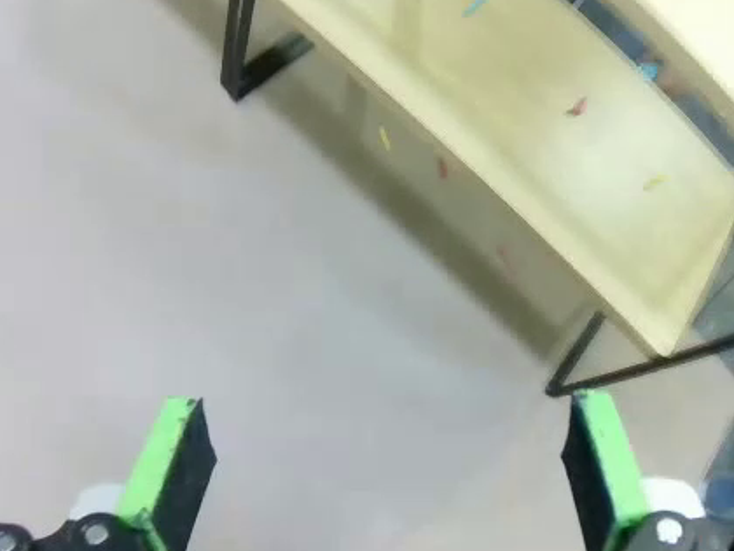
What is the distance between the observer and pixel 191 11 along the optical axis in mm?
567

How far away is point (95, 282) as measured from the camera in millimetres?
482

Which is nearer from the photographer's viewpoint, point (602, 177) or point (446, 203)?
point (602, 177)

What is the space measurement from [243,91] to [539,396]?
15.17 inches

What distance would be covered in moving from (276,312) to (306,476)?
0.445ft

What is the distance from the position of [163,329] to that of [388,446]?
20.6 centimetres

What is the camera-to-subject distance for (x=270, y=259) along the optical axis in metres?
0.525

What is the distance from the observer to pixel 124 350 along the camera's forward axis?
47.5 centimetres

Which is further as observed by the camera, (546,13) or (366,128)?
(366,128)

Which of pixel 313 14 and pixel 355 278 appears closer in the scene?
pixel 313 14

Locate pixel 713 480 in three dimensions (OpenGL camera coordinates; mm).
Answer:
(918, -557, -1454)

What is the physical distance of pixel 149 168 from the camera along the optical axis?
1.699 ft

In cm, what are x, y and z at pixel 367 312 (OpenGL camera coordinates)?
(0.1, -3.1, -53.4)

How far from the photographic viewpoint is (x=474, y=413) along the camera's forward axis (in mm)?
534

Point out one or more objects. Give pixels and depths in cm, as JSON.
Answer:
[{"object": "shelves", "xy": [570, 70], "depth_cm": 45.5}]

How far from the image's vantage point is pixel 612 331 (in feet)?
1.935

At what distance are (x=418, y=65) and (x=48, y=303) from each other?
342 millimetres

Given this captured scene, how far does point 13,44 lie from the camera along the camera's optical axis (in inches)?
20.14
